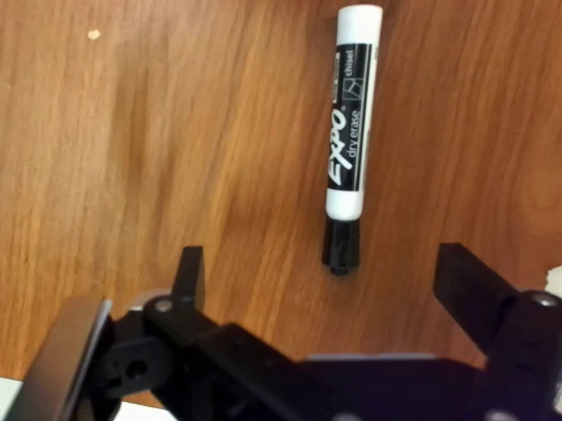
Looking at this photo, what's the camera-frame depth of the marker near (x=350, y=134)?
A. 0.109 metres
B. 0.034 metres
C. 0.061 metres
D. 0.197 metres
D. 0.197 metres
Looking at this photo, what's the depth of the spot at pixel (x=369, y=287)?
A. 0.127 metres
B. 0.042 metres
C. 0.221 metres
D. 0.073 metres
C. 0.221 metres
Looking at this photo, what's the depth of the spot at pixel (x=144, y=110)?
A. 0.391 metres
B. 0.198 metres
B. 0.198 metres
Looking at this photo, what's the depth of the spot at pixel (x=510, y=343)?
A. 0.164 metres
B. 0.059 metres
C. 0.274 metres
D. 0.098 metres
D. 0.098 metres
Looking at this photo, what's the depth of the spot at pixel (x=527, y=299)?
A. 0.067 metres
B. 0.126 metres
B. 0.126 metres
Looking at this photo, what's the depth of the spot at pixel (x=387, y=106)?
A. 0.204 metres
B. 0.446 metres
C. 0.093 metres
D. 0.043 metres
A. 0.204 metres
